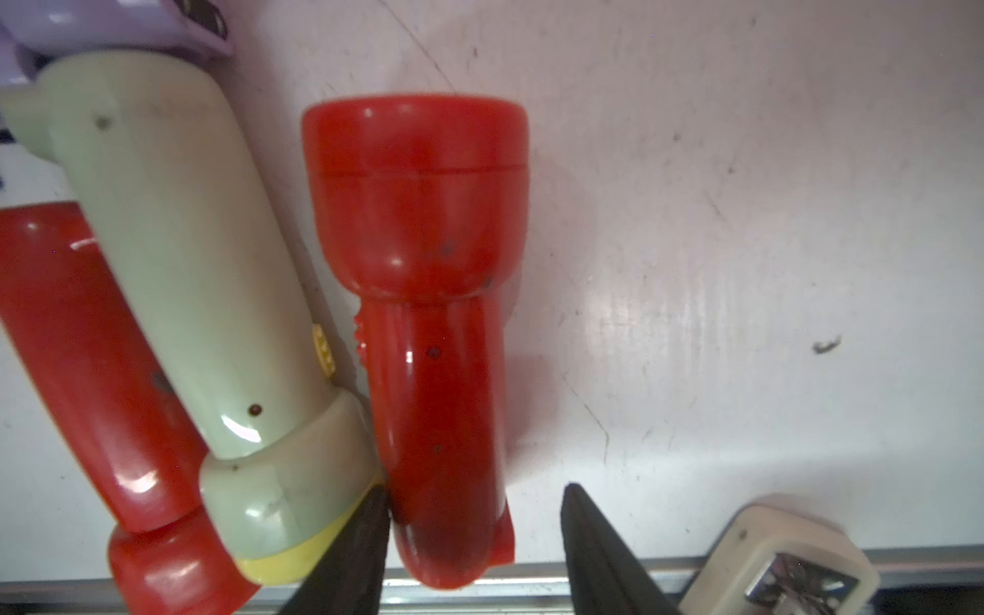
Compared with the jaws, the red flashlight seen at <80, 347> is off to the left.
In the wrist camera image, the vertical offset of the red flashlight seen at <80, 347> from the gripper's pointing line is 4 centimeters up.
In this image, the depth of the red flashlight seen at <80, 347> is roughly 9 centimeters.
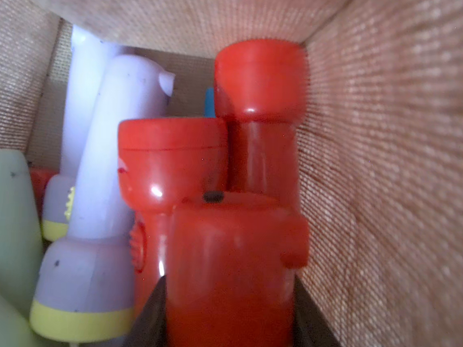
In the wrist camera image, the vertical offset of the red flashlight seen at <231, 241> from the gripper's pointing line is 4 centimeters up.
In this image, the depth of the red flashlight seen at <231, 241> is roughly 6 centimeters.
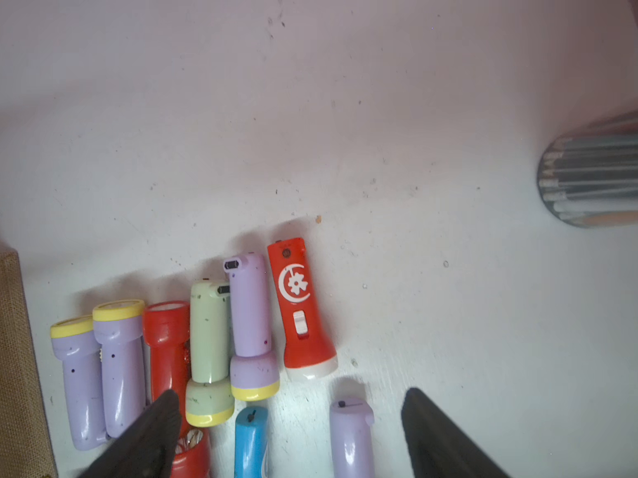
In this image, the depth of the white emblem seen at <298, 284> is roughly 25 centimeters.
